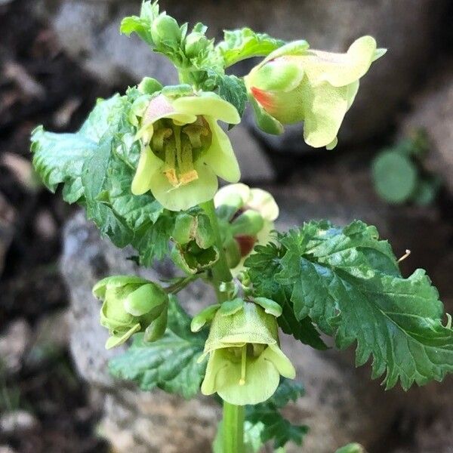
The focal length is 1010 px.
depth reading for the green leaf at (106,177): 0.172 metres
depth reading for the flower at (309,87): 0.172 metres
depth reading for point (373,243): 0.182 metres
